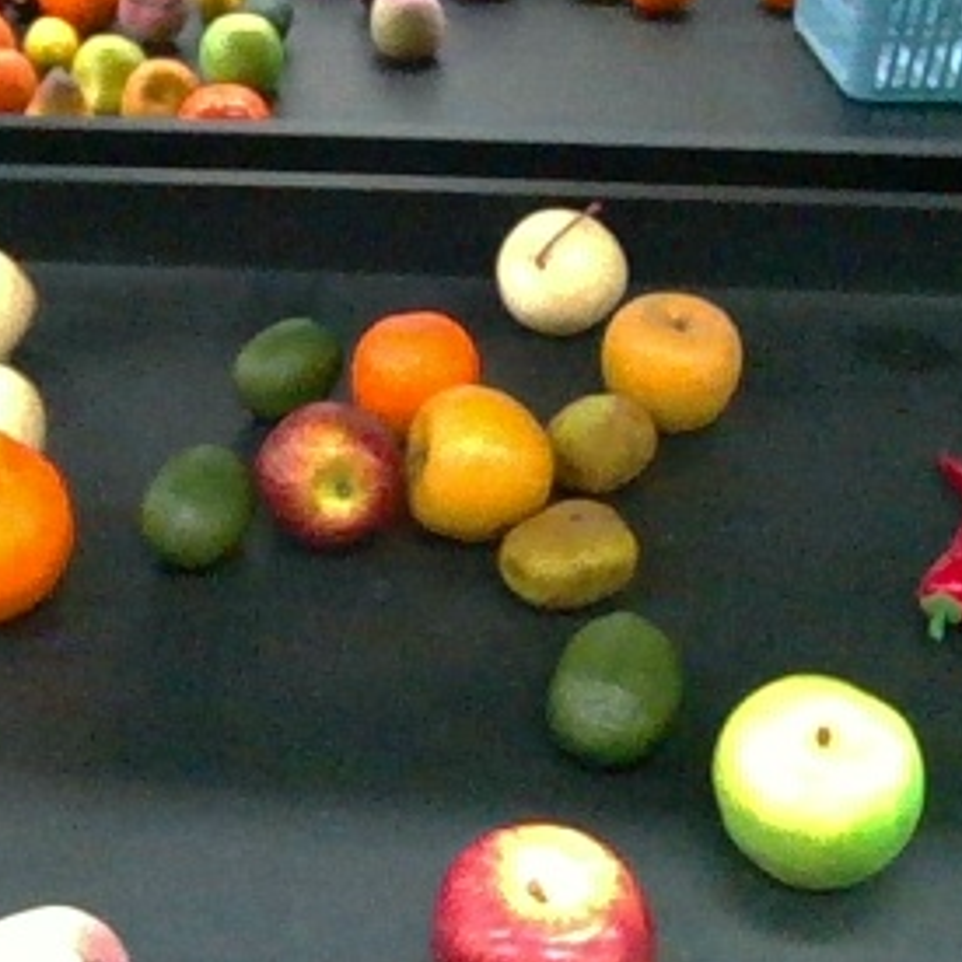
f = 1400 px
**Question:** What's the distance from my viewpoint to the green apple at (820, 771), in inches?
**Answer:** 22.0

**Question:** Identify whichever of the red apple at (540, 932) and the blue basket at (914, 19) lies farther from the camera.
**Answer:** blue basket

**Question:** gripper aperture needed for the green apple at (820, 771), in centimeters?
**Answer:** 8.3

